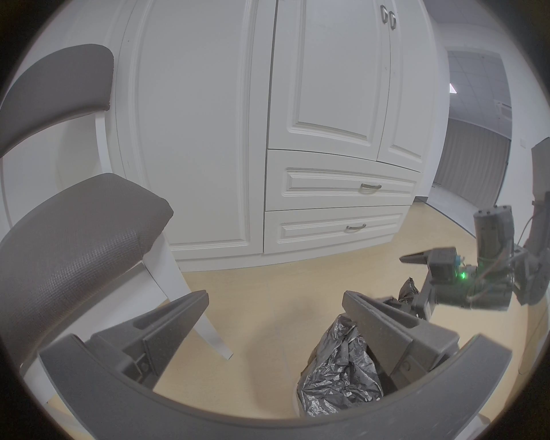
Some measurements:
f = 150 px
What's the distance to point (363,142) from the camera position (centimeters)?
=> 40.3 centimeters
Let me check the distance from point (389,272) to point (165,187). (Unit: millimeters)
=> 941 millimeters
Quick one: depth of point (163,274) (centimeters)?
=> 10.6 centimeters
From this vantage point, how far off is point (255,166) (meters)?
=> 0.377 meters
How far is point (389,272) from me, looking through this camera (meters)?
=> 0.575 meters
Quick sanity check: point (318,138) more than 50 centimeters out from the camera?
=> no
